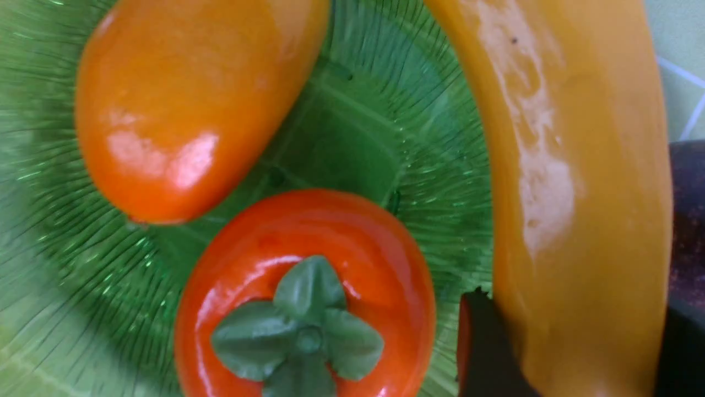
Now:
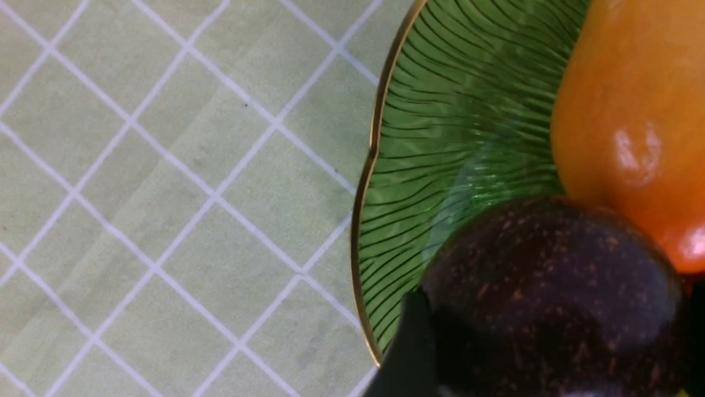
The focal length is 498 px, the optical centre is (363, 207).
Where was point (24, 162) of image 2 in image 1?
out of view
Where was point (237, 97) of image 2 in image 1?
out of view
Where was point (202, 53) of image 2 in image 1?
out of view
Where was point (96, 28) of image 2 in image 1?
out of view
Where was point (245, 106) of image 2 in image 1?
out of view
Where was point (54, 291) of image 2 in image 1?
out of view
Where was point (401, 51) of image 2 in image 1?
out of view
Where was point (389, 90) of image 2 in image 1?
out of view
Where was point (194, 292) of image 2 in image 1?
out of view
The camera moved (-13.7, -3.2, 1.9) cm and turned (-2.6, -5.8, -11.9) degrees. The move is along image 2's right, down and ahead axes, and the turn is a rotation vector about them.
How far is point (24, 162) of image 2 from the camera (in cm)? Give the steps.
Match in image 1: out of view, so can't triangulate
Depth: about 21.7 cm
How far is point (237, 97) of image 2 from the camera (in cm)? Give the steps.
Match in image 1: out of view, so can't triangulate
Depth: about 20.9 cm
